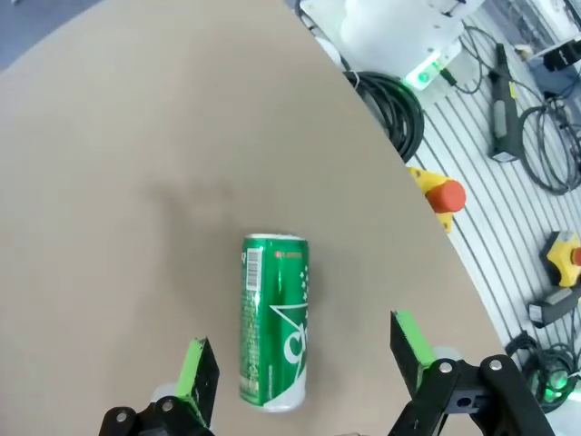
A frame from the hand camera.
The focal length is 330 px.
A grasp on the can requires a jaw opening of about 4.9 centimeters.
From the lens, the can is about 23.0 centimeters away.
